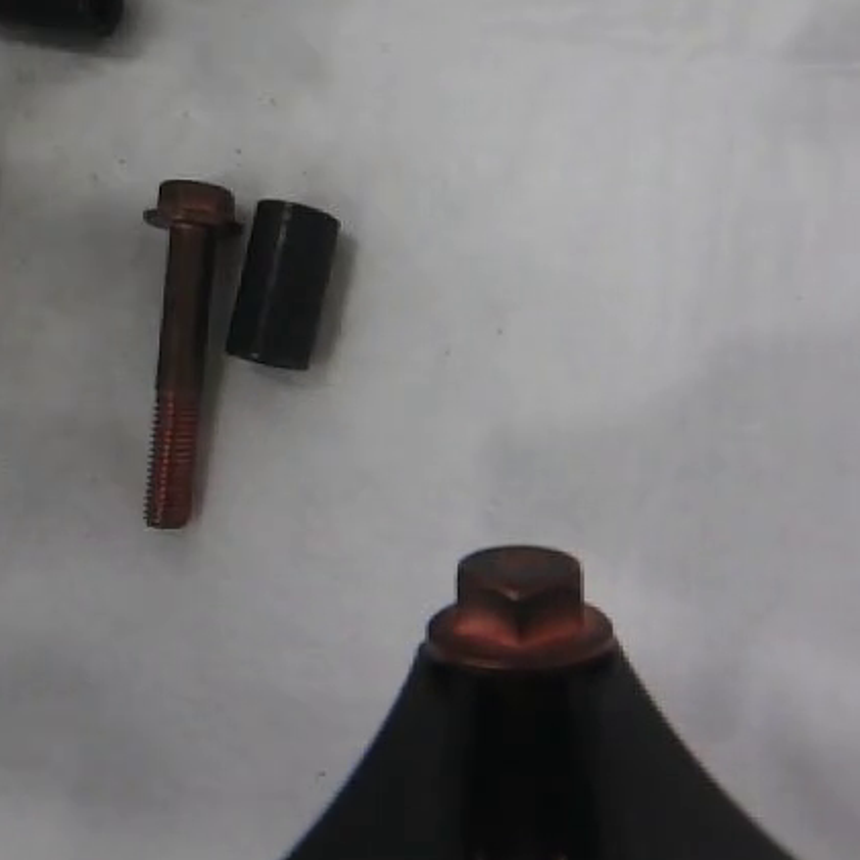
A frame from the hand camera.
Query: Can you estimate how long the sleeve is?
Result: ~3.2 cm
Query: How wide must the gripper open to fit around the sleeve?
Result: ~1.6 cm
Query: Please tell me the depth of the copper bolt as seen from the camera.
Result: ~9.5 cm
